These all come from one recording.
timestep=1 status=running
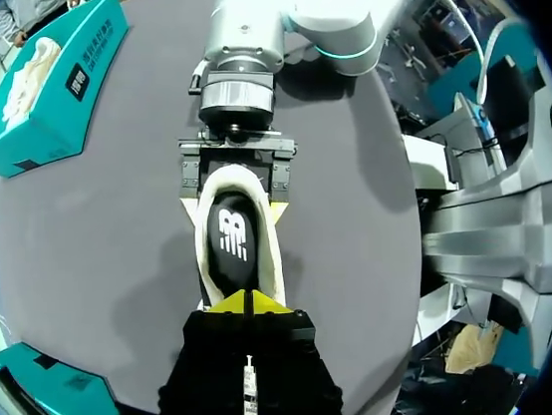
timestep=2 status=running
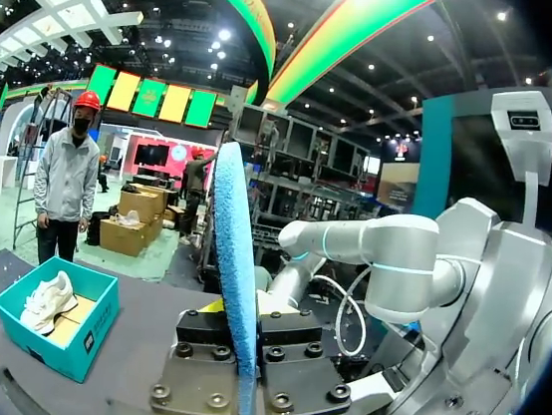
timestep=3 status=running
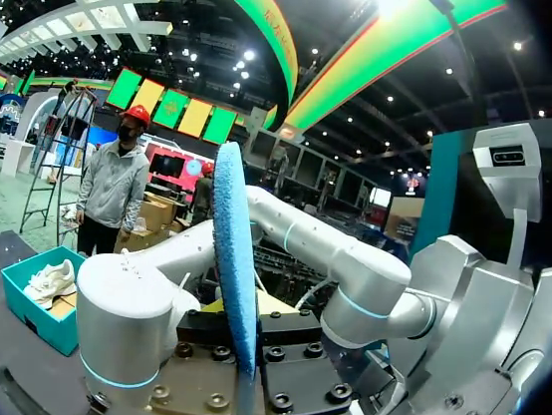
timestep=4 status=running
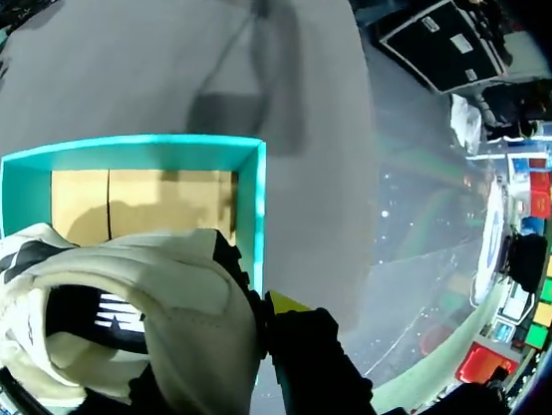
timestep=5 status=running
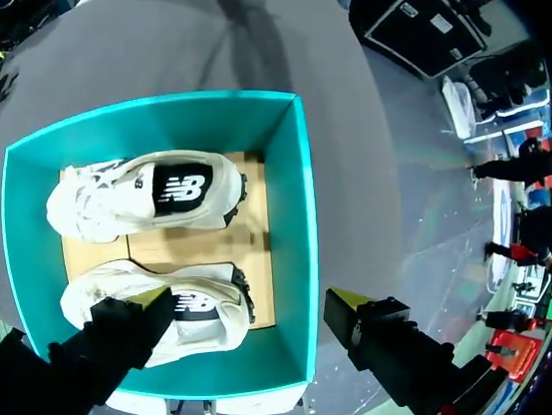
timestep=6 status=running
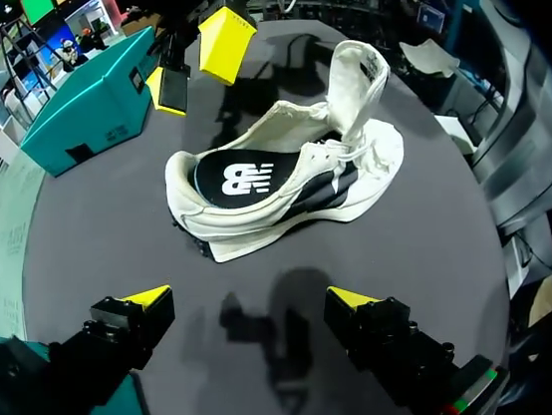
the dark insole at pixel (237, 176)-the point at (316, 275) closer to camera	dark insole at pixel (237, 176)
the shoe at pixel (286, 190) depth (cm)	16
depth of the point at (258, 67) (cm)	41
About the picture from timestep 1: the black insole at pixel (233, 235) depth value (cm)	23
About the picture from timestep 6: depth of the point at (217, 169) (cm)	17
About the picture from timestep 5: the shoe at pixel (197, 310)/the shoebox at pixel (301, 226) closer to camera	shoebox
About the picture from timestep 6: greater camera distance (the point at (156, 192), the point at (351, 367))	point at (156, 192)
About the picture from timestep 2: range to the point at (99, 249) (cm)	215
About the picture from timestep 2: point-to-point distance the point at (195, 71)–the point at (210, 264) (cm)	667
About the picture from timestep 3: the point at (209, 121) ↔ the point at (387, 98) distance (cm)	560
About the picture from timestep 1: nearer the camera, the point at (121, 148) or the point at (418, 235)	point at (121, 148)
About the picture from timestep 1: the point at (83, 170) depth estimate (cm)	23
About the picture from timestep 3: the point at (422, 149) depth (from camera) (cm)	554
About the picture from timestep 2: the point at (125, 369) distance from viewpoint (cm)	32
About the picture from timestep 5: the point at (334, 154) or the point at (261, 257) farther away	point at (334, 154)
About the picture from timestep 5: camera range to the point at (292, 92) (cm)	33
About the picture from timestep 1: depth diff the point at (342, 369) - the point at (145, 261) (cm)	4
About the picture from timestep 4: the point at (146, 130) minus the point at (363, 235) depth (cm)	-13
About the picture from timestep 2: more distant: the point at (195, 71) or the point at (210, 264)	point at (195, 71)
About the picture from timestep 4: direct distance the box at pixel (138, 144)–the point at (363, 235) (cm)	41
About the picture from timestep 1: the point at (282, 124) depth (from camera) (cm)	31
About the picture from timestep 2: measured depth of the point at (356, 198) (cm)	265
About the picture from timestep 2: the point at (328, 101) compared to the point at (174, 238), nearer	point at (174, 238)
